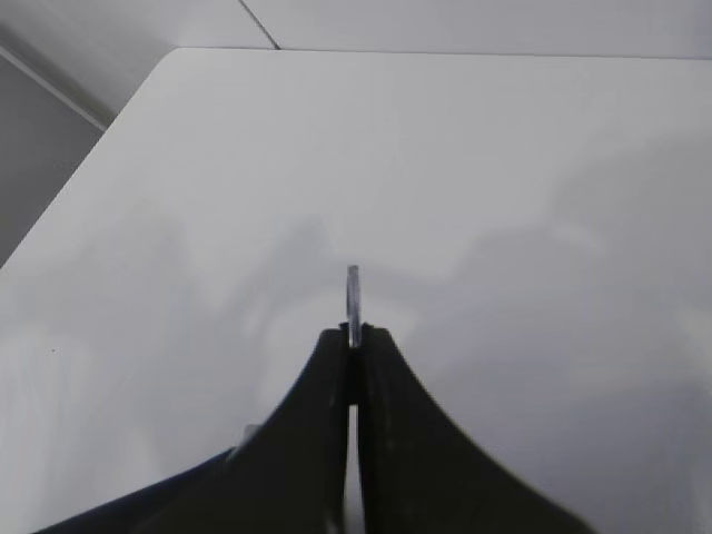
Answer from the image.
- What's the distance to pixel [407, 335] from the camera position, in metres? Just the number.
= 0.32
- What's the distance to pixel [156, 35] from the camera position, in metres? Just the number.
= 0.71
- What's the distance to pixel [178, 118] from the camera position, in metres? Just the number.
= 0.59
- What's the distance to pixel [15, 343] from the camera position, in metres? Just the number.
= 0.54
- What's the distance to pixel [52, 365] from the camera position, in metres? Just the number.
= 0.49
